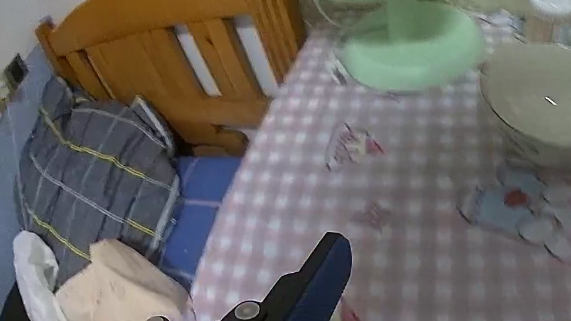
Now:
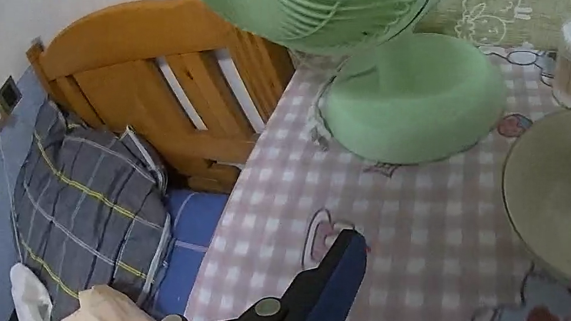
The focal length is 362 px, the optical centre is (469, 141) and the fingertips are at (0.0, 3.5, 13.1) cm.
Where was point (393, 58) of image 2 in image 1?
[399, 16]
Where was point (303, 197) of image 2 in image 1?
[326, 117]
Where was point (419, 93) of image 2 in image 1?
[420, 40]
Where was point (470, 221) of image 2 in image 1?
[459, 129]
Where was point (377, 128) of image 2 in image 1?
[387, 66]
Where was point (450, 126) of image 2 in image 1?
[443, 65]
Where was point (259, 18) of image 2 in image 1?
out of view
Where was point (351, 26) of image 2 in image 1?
out of view
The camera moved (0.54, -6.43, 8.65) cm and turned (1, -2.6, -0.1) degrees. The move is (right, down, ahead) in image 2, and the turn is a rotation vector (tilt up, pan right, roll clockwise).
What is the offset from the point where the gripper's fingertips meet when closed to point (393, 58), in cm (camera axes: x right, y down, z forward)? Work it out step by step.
In image 1: (399, 16)
Lens distortion: too large to triangulate
Depth ≈ 30.4 cm
Right of the camera ≈ -6.6 cm
Down from the camera ≈ -7.2 cm
From the fingertips = (right, down, depth) - fingertips = (-6.6, -7.2, 30.4) - (0.0, 3.5, 13.1) = (-6.6, -10.7, 17.3) cm
If I closed now, would that point be between the fingertips? no
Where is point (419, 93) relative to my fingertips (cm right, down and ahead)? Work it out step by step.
In image 1: (420, 40)
Lens distortion: small
Without the rotation = (420, 40) rotated by (-1, 2.6, 0.1) degrees = (437, 47)
Disparity in y = 47 - 93 = -46 px
Pixels from centre = 47 - 141 = -94 px
Depth = (focal length · move down - pixels from centre · move ahead) / disparity = (362 · (-6.43) - (-94) · 8.65) / (-46) = (-2327.66 - (-813.1)) / (-46) = -1514.56 / (-46) = 32.9 cm
Right of the camera = (x - centre x) · depth / focal length = (419 - 469) · 32.9 / 362 = -4.5 cm
Down from the camera = (y - centre y) · depth / focal length = (93 - 141) · 32.9 / 362 = -4.4 cm
From the fingertips = (right, down, depth) - fingertips = (-4.5, -4.4, 32.9) - (0.0, 3.5, 13.1) = (-4.5, -7.9, 19.8) cm
If I closed now, would that point be between the fingertips? no
